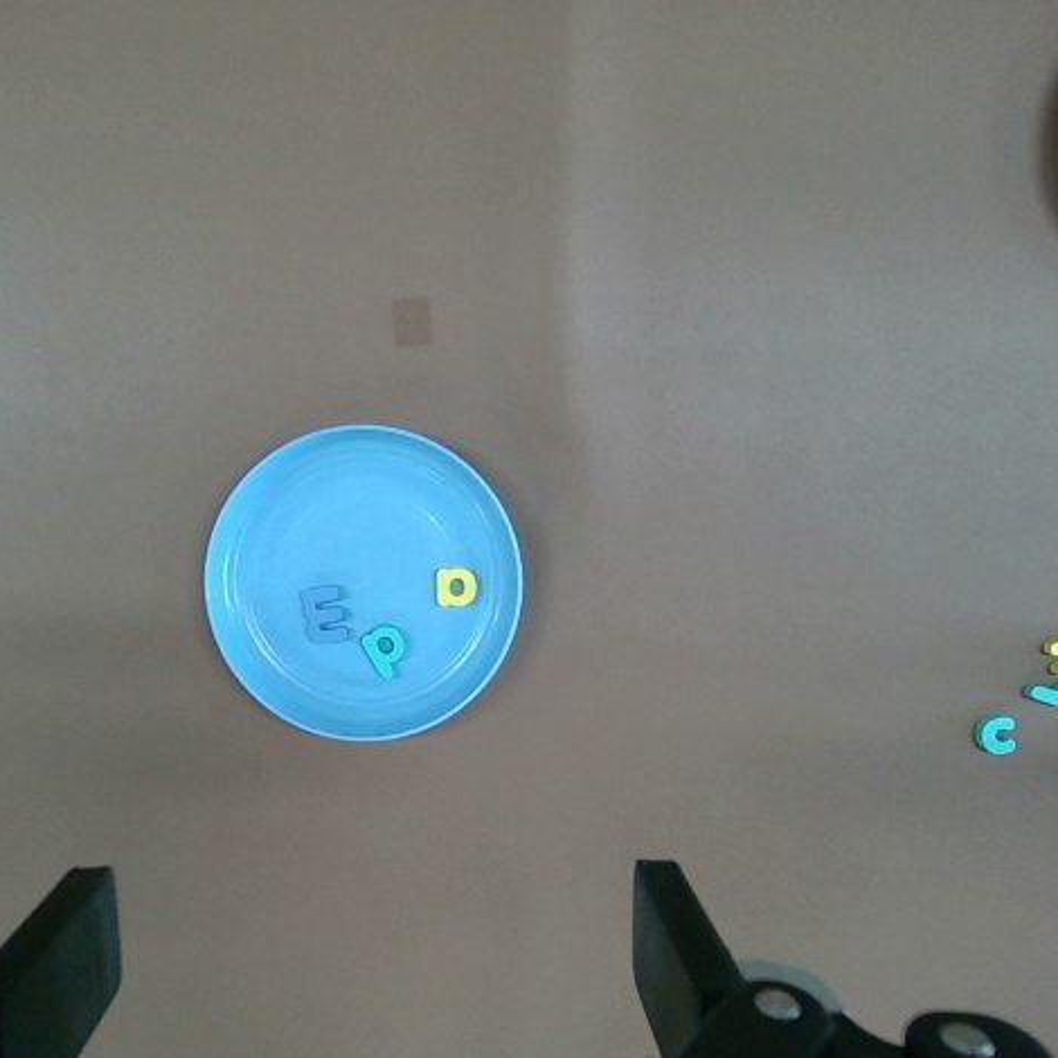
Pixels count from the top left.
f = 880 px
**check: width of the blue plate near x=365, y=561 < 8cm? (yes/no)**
no

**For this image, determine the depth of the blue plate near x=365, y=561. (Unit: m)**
0.557m

